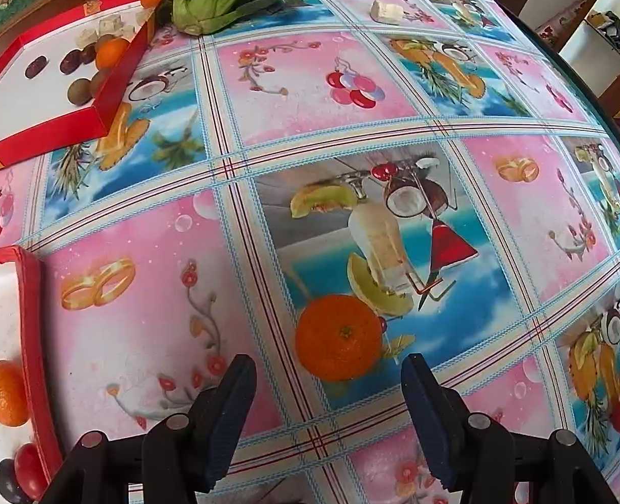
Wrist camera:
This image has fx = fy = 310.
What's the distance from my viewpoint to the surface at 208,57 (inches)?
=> 8.3
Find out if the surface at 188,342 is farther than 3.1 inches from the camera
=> yes
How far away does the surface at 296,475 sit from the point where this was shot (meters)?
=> 0.114
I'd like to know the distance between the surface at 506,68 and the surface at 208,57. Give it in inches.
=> 12.1
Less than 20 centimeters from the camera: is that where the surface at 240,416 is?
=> yes
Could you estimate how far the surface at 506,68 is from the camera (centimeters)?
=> 25.7
